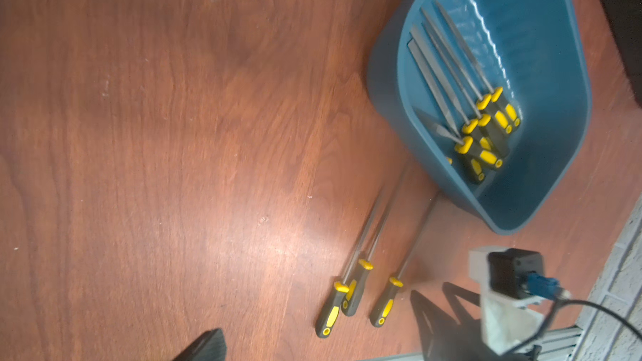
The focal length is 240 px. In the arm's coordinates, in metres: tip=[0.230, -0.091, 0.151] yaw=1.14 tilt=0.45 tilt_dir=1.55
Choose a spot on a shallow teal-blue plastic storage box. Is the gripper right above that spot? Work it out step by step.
Shallow teal-blue plastic storage box: pixel (514, 18)
Where the gripper would land: (274, 212)
Offset right in the image ~ 0.232 m
Offset up in the image ~ 0.164 m
Image right, in the arm's axes = (cos(yaw), sin(yaw)) = (cos(1.14), sin(1.14)) = (0.418, 0.909)
Image up, in the arm's axes = (-sin(yaw), cos(yaw)) = (-0.909, 0.418)
Move = offset right * image right + offset up * image up = 0.232 * (0.418, 0.909) + 0.164 * (-0.909, 0.418) = (-0.052, 0.279) m
Target = tip + move = (0.230, -0.091) + (-0.052, 0.279) = (0.178, 0.188) m
Length of the move = sqrt((-0.052)**2 + 0.279**2) = 0.284 m
Lined up (within 0.02 m)? 0.284 >= 0.02, so no
